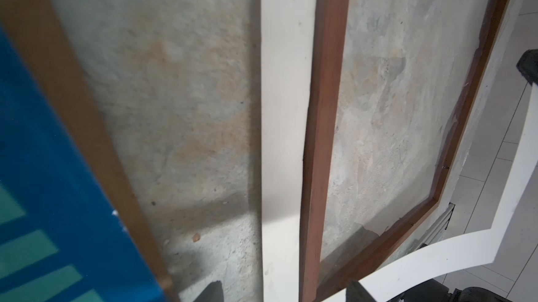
Find the left/right offset of the brown board located at 79,105 relative to the tips of the gripper. (Unit: cm) Leave out the unit. Count right as positive.
=> -5.5
What up/down adjustment of the end effector, in its own frame, centers it on the brown board located at 79,105 (cm)? Leave out the unit. Count up as positive.
=> +7.8
